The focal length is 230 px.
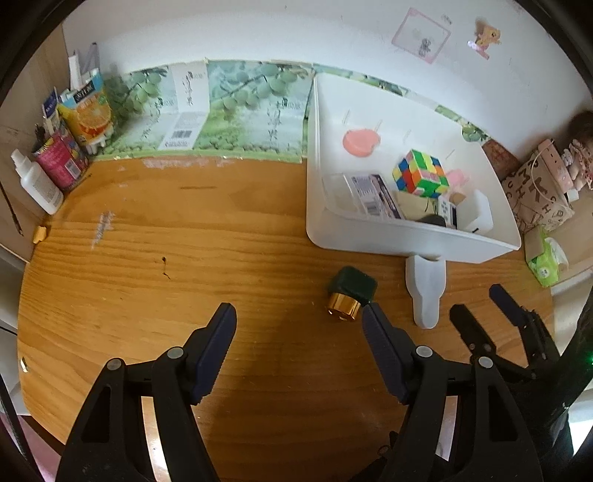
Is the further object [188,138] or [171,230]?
[188,138]

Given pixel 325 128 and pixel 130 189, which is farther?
pixel 325 128

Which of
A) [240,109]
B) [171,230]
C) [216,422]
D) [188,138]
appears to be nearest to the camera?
[216,422]

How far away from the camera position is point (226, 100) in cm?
29.5

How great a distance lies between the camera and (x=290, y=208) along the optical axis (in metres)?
0.261

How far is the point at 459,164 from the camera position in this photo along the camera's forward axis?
339 mm

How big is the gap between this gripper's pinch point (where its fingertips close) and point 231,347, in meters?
0.105

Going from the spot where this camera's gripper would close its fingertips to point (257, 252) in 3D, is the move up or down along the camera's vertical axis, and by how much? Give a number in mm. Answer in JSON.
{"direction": "up", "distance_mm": 30}

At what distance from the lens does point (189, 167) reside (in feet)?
0.860

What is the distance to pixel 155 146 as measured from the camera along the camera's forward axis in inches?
10.58

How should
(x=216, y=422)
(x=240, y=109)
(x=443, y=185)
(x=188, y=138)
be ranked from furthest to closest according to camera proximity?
(x=240, y=109), (x=188, y=138), (x=443, y=185), (x=216, y=422)

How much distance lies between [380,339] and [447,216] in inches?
10.50

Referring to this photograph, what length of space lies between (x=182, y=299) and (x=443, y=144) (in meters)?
0.488

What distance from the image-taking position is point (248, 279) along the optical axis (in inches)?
8.72

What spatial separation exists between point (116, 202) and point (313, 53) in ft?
1.086

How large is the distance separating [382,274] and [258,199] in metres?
0.167

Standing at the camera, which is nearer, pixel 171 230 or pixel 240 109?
pixel 171 230

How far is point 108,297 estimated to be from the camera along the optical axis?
183 millimetres

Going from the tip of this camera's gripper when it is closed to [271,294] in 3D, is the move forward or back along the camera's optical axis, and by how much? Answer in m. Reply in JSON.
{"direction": "forward", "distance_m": 0.089}

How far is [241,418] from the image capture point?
0.167 meters

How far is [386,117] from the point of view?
0.314 m

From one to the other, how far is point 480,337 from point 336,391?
14.3 centimetres

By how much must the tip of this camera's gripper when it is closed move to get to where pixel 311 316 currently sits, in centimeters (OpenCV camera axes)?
(1.4, 3.3, 8.7)

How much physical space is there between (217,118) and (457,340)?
480 millimetres

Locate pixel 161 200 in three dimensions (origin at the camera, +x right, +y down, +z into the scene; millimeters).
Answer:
(-165, -58, 238)

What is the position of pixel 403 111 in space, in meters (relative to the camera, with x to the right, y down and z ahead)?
(0.175, -0.224, 0.296)

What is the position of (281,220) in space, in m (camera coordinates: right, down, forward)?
(-0.017, -0.031, 0.253)
